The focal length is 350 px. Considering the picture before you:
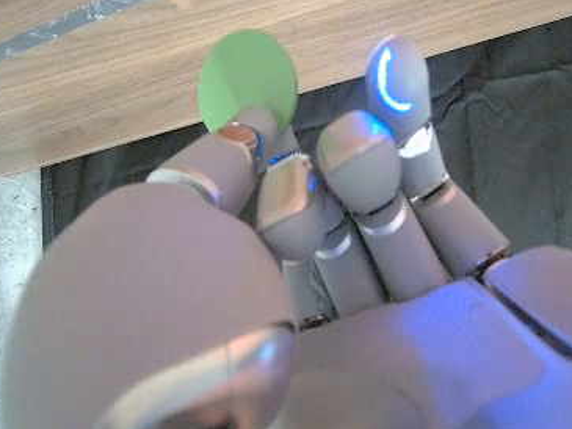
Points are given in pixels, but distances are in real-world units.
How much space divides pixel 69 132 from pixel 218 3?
0.345 m

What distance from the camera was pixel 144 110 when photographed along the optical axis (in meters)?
0.516

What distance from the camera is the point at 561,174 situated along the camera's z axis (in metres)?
0.444

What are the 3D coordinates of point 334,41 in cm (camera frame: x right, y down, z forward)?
(6.0, -19.0, 41.9)

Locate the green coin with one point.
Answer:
(248, 79)

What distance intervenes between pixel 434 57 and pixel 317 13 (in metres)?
0.221

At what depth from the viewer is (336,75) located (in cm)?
49.9

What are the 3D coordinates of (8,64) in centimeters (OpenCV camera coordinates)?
(-27.5, -13.7, 38.3)

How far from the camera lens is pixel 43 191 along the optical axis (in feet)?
2.419

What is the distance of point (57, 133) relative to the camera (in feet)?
1.825

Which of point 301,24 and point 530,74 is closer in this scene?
point 301,24

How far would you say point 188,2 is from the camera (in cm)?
20.2

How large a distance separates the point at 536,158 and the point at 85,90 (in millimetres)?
588

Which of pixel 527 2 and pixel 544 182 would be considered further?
pixel 544 182

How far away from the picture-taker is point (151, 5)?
12.90 inches

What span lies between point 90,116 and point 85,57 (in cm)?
14.5

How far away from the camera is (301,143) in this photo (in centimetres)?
54.4

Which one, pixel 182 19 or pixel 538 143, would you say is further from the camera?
pixel 538 143
